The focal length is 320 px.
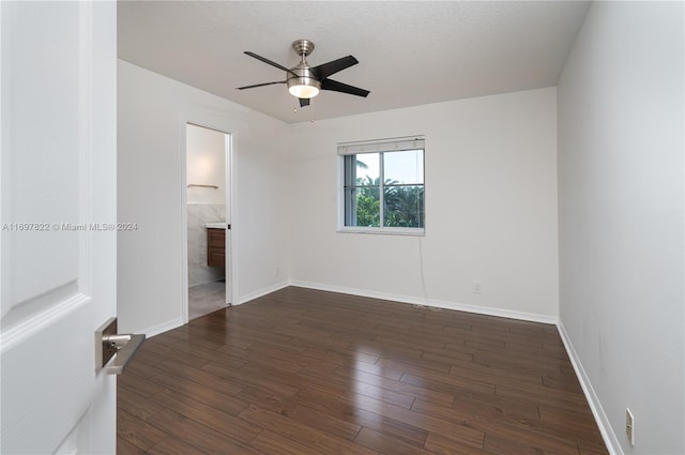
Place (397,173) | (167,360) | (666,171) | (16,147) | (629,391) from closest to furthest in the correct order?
(16,147) → (666,171) → (629,391) → (167,360) → (397,173)

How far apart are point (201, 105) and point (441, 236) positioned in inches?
126

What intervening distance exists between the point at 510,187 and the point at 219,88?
3404 millimetres

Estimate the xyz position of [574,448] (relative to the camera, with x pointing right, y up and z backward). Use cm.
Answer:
(120, -115, -167)

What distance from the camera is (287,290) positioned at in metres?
4.81

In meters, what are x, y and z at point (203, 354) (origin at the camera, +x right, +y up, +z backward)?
(-1.17, -1.08, -2.72)

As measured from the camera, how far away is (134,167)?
2.97 metres

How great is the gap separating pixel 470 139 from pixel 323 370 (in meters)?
3.03

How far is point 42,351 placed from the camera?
1.31 ft

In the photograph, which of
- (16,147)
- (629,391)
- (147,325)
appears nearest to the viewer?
(16,147)

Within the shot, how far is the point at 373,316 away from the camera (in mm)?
3697

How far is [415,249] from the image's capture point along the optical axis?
13.7ft

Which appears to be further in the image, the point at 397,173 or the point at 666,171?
the point at 397,173

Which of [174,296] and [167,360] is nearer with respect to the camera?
[167,360]

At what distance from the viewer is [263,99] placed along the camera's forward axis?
3850 millimetres

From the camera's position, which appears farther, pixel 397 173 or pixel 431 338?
pixel 397 173

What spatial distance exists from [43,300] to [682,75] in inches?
67.8

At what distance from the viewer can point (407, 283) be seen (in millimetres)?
4230

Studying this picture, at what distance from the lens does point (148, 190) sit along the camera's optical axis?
310 cm

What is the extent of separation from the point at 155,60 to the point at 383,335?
10.7ft

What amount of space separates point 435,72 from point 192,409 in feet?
11.0

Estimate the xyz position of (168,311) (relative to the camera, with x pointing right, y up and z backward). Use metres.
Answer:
(-1.78, -0.86, -3.30)

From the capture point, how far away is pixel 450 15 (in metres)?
2.17
